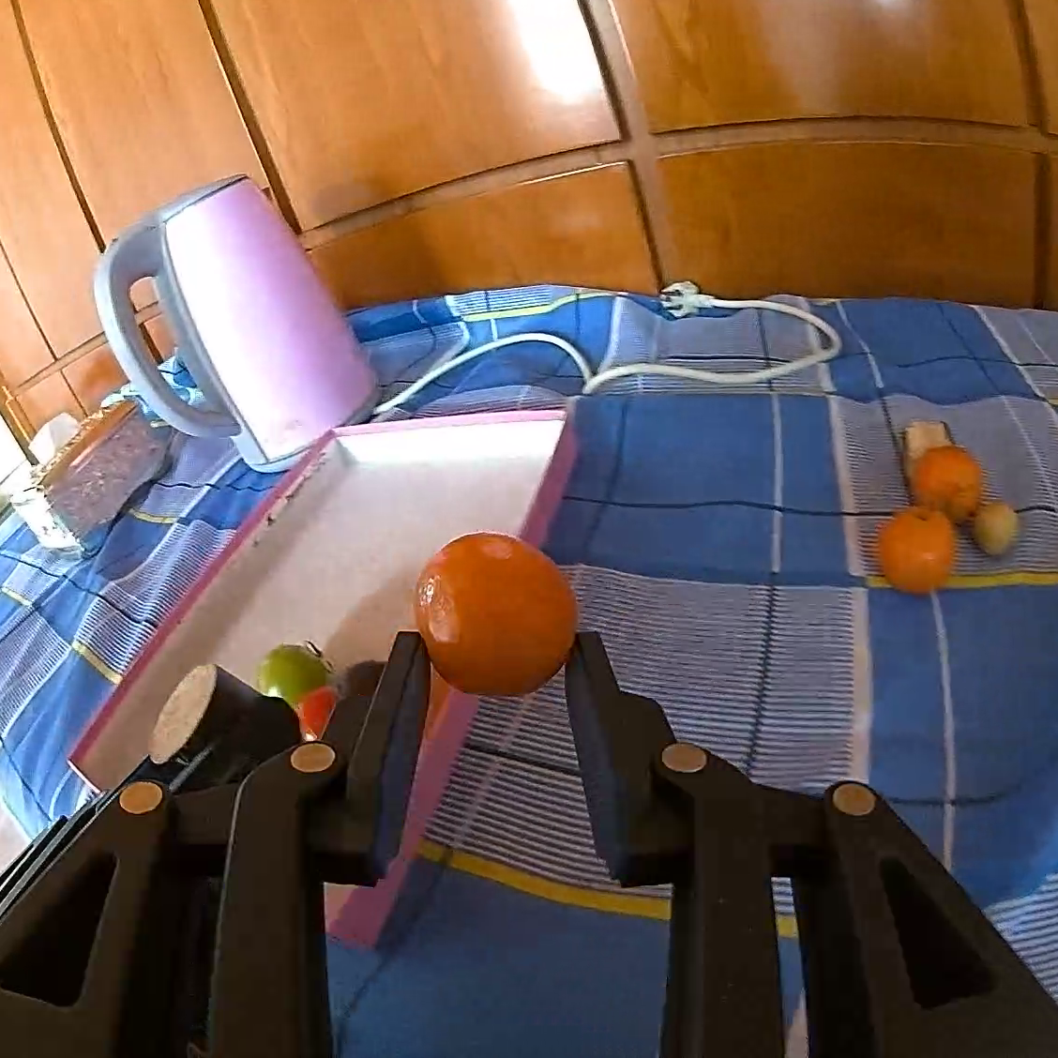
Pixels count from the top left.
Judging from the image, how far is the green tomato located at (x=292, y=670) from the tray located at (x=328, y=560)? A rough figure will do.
4 inches.
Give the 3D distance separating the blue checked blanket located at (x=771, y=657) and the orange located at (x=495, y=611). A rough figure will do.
6 inches.
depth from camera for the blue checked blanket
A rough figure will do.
8 inches.
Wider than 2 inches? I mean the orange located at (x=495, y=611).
No.
